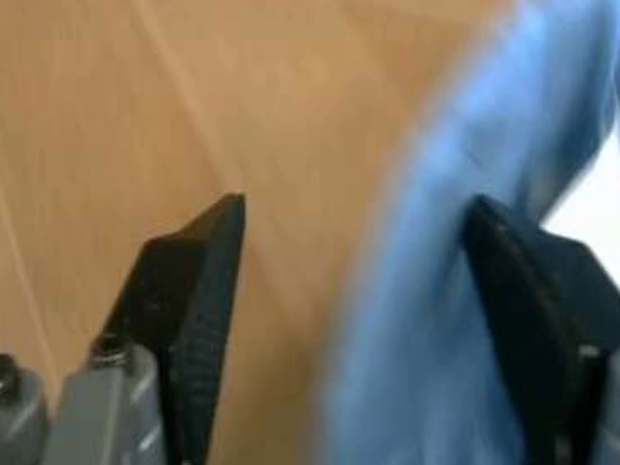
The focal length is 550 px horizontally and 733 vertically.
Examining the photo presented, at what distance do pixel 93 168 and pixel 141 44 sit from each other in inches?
3.56

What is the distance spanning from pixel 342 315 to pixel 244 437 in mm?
81

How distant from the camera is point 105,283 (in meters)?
0.351

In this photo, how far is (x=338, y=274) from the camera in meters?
0.353

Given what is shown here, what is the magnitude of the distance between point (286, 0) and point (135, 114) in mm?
139

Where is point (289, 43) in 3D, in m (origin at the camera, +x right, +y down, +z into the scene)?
(-0.015, -0.110, 0.428)

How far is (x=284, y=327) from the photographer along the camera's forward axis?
0.341 m

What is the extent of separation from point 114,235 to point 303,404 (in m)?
0.152

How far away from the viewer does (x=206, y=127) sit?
1.305 ft

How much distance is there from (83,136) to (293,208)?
0.517 feet

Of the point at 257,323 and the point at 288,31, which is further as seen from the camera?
the point at 288,31

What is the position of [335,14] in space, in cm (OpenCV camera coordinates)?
(2.1, -13.0, 43.8)

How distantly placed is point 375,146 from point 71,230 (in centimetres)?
21.1

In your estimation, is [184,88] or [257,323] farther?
[184,88]

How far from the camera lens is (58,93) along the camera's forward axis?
409mm

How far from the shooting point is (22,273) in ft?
1.150

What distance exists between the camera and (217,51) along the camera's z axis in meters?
0.425

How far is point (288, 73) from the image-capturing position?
0.415m

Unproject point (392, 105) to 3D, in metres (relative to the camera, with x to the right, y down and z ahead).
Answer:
(0.061, -0.069, 0.402)

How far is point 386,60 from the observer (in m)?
0.420
